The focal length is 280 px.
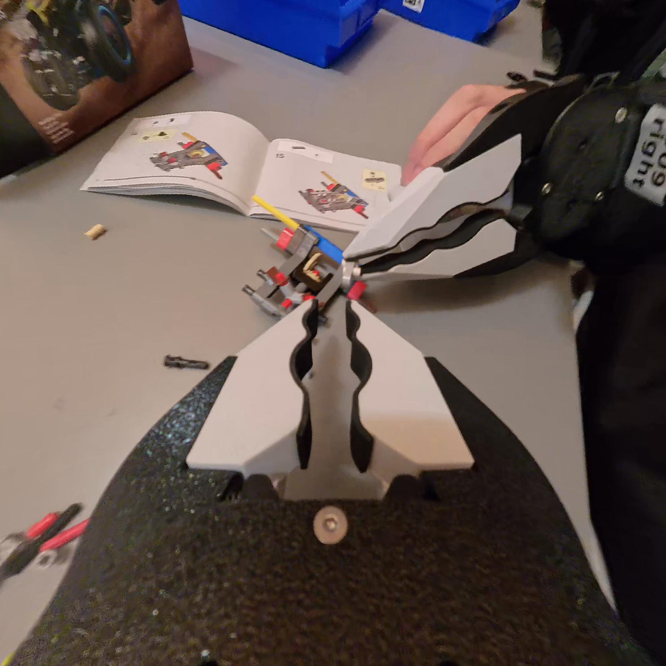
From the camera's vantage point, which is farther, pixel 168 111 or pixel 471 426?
pixel 168 111

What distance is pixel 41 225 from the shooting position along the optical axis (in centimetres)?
20.4

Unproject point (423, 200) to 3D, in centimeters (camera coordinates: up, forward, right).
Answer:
(6.7, 14.2, 4.6)

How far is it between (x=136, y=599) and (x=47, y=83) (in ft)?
1.101

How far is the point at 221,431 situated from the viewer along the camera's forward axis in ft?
0.233

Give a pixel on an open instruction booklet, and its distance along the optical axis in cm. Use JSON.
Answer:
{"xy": [230, 169], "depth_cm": 23.2}

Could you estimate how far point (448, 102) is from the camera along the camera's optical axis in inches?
6.31

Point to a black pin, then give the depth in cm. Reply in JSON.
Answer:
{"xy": [185, 362], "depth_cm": 16.9}

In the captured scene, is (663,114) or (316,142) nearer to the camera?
(663,114)

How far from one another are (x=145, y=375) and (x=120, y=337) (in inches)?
1.25

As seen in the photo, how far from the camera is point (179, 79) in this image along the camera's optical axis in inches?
12.07

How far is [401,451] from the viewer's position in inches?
2.62

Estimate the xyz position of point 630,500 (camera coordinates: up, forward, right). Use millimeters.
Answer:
(-108, 180, 192)

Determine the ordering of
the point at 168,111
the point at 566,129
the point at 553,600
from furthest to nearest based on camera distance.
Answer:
the point at 168,111 > the point at 566,129 > the point at 553,600

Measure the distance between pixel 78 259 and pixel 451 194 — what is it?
0.245 metres

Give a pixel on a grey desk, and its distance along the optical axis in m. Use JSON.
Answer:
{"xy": [108, 360], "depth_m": 0.169}

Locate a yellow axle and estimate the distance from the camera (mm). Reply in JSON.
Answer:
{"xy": [275, 212], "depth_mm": 201}

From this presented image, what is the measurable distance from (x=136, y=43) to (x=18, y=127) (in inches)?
5.13

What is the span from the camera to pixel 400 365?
0.093 m

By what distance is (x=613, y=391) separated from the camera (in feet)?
0.690

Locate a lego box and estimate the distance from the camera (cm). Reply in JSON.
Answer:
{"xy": [72, 65], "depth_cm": 21.7}

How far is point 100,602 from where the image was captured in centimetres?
4.2

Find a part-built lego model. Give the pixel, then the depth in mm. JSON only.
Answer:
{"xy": [306, 270], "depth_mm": 200}
